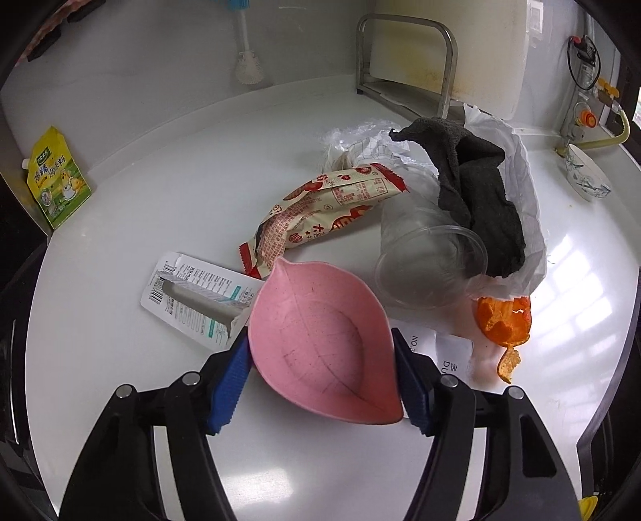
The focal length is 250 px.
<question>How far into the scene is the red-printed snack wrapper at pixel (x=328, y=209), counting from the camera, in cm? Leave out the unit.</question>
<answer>15.0</answer>
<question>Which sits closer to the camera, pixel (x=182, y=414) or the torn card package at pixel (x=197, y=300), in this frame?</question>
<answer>pixel (x=182, y=414)</answer>
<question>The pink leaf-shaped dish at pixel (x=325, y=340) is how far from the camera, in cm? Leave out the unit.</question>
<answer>11.6</answer>
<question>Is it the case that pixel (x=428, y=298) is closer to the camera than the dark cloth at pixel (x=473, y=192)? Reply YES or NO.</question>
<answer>NO</answer>
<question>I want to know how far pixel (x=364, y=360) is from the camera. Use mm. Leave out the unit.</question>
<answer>108</answer>
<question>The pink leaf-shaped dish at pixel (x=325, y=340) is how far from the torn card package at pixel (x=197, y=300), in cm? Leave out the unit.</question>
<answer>10.5</answer>
